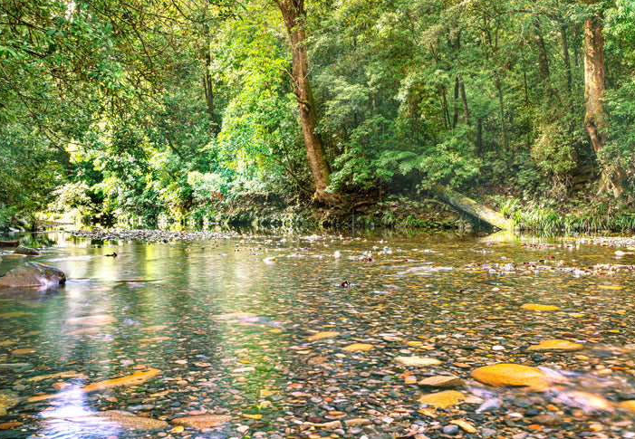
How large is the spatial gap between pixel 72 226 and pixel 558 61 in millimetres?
19731

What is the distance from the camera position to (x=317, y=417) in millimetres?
1920

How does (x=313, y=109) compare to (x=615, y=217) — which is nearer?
(x=615, y=217)

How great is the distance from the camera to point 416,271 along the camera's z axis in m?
6.07

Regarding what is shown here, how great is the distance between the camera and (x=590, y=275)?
17.4 feet

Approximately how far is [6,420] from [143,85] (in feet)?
16.7

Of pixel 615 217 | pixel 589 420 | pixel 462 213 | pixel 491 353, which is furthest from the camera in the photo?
pixel 462 213

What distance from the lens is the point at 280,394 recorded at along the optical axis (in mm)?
2189

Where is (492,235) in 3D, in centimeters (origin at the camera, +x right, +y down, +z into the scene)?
(402, 38, 1183)

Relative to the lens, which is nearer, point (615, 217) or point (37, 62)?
point (37, 62)

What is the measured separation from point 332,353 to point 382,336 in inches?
18.4

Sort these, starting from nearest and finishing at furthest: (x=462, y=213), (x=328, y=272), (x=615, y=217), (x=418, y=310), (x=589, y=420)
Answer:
(x=589, y=420) < (x=418, y=310) < (x=328, y=272) < (x=615, y=217) < (x=462, y=213)

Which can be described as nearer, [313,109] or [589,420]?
[589,420]

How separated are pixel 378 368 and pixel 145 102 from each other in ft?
15.6

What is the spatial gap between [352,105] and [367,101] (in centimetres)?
79

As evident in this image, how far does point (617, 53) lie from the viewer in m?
12.8

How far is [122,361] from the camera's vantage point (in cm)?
274

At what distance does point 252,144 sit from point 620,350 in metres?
14.8

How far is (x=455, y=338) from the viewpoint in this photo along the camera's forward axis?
3.01 meters

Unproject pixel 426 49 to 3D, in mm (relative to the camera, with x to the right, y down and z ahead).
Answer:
(3040, -4743, 14485)

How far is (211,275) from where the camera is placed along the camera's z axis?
20.5 ft

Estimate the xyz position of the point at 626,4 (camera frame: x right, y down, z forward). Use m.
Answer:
(6.35, -4.42, 10.44)

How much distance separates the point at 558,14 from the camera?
40.9 feet
